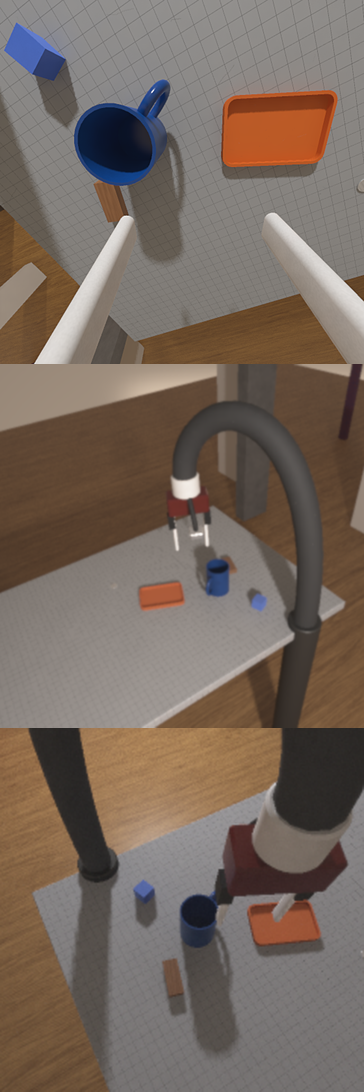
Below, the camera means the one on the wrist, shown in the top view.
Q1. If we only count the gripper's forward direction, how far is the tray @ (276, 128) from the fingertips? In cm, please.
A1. 14.0 cm

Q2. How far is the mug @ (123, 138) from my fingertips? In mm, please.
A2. 174 mm

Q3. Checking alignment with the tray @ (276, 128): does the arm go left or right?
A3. right

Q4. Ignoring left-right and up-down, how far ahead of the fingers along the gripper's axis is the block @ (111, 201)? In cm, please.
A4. 13.0 cm

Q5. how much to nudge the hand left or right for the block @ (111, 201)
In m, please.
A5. left by 0.116 m

